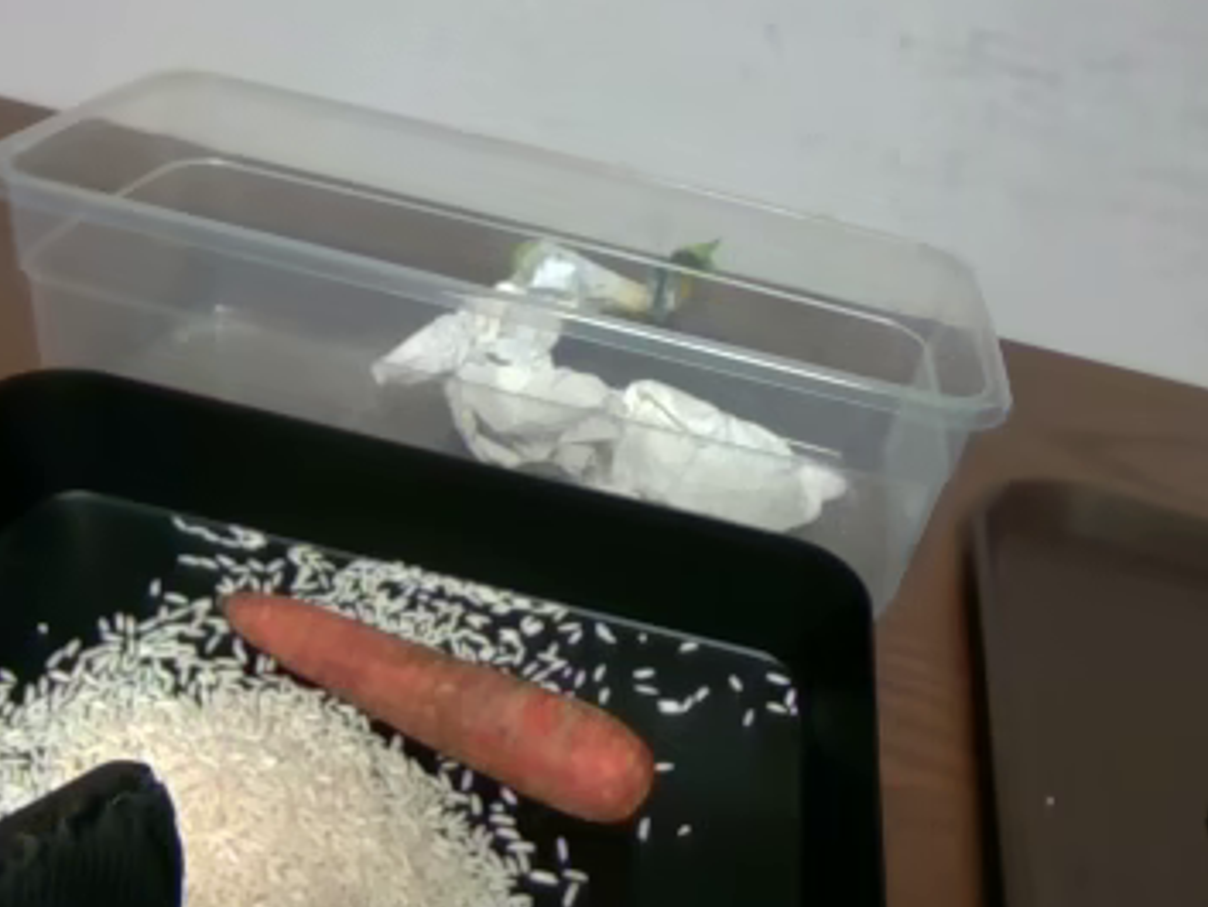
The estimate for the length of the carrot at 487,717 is 12.8 cm.
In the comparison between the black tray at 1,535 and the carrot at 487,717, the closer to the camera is the carrot.
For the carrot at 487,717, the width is 2.2 cm.
